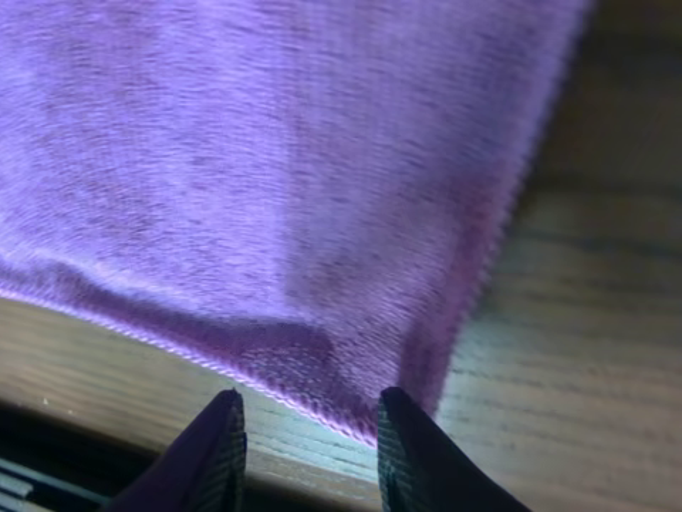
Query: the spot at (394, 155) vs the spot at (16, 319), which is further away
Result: the spot at (16, 319)
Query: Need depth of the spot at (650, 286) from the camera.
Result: 3.5 inches
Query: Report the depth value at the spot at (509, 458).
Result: 4.8 inches
